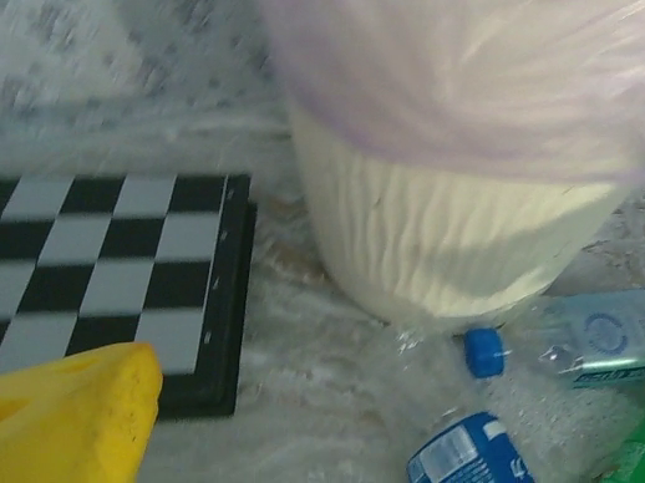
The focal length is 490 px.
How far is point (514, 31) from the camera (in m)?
0.141
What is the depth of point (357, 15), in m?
0.160
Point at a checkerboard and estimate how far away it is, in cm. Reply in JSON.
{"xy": [107, 259], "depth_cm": 34.2}
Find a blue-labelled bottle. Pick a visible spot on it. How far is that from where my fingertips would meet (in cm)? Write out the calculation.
Where the fingertips would meet: at (401, 368), depth ≈ 9.3 cm
Blue-labelled bottle: at (592, 340), depth ≈ 31.5 cm
Ahead = object depth - fingertip depth = 31.5 - 9.3 = 22.2 cm
Right of the fingertips ≈ 12.7 cm
Down from the fingertips ≈ 6.6 cm
Distance = √(ahead² + right² + down²) = √(22.2² + 12.7² + 6.6²) = 26.4 cm
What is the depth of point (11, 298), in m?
0.319
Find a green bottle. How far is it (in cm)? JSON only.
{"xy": [641, 461], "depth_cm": 27.5}
